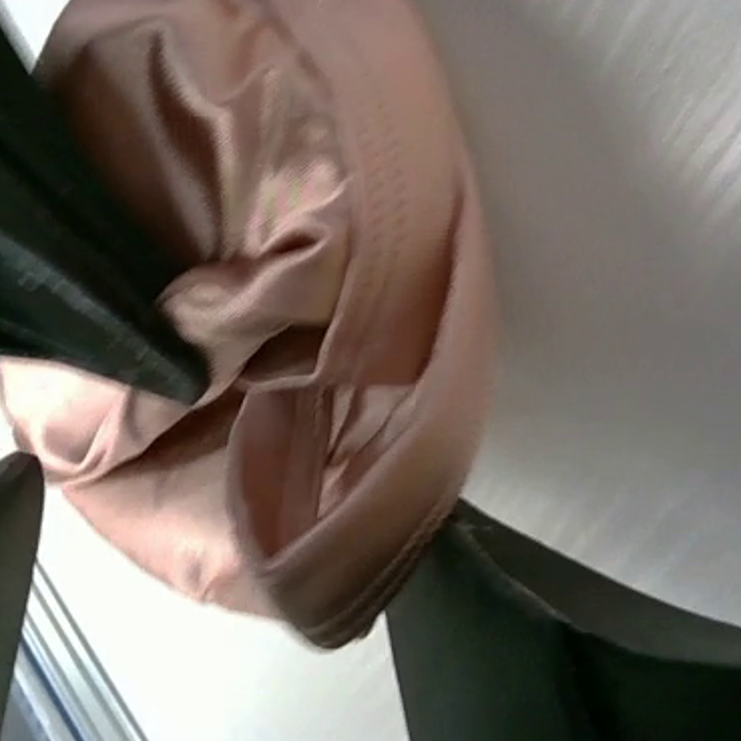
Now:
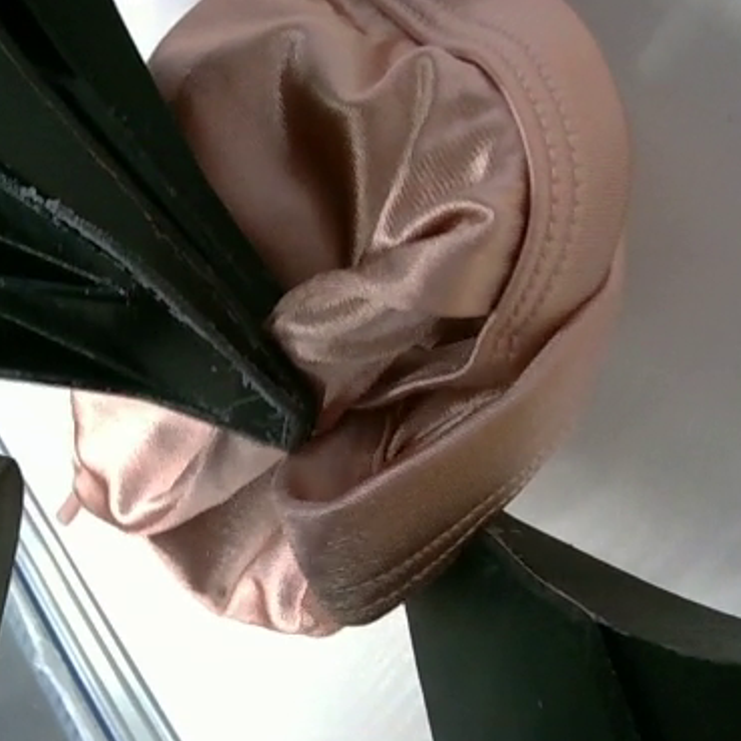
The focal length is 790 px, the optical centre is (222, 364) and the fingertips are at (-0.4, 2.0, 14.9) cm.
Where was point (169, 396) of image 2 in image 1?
[83, 364]
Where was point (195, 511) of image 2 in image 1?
[116, 461]
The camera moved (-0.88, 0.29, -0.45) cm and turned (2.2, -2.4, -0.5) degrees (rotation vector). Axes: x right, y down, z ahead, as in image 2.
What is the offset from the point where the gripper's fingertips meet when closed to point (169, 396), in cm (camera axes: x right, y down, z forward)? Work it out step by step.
Match in image 1: (83, 364)
Lens distortion: small
With the camera's turn undone = (83, 364) rotated by (-2.2, 2.4, 0.5) degrees = (117, 393)
Shift in x = 117 − 169 = -52 px
Pixels from centre = 117 − 222 = -105 px
Depth = (focal length × move right − pixels from centre × move ahead) / shift = (790 × (-0.88) − (-105) × (-0.45)) / (-52) = (-695.2 − 47.25) / (-52) = -742.45 / (-52) = 14.3 cm
Right of the camera = (x − centre x) × depth / focal length = (169 − 222) × 14.3 / 790 = -1.0 cm
Down from the camera = (y − centre y) × depth / focal length = (396 − 364) × 14.3 / 790 = 0.6 cm
From the fingertips = (right, down, depth) − fingertips = (-1.0, 0.6, 14.3) − (-0.4, 2.0, 14.9) = (-0.6, -1.4, -0.6) cm
Would closing now pinch that exact spot? maybe
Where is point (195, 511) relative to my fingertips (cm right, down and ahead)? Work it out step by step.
Match in image 1: (116, 461)
Lens distortion: small
With the camera's turn undone = (116, 461) rotated by (-2.2, 2.4, 0.5) degrees = (148, 491)
Shift in x = 148 − 195 = -47 px
Pixels from centre = 148 − 222 = -74 px
Depth = (focal length × move right − pixels from centre × move ahead) / shift = (790 × (-0.88) − (-74) × (-0.45)) / (-47) = (-695.2 − 33.3) / (-47) = -728.5 / (-47) = 15.5 cm
Right of the camera = (x − centre x) × depth / focal length = (195 − 222) × 15.5 / 790 = -0.5 cm
Down from the camera = (y − centre y) × depth / focal length = (511 − 364) × 15.5 / 790 = 2.9 cm
From the fingertips = (right, down, depth) − fingertips = (-0.5, 2.9, 15.5) − (-0.4, 2.0, 14.9) = (-0.1, 0.9, 0.6) cm
Would closing now pinch that exact spot? maybe
